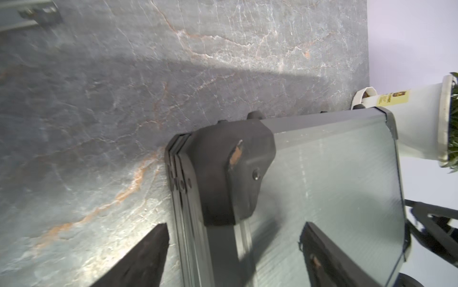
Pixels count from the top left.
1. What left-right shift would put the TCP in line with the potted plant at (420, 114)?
35.4 cm right
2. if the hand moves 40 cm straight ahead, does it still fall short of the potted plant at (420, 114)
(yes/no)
no
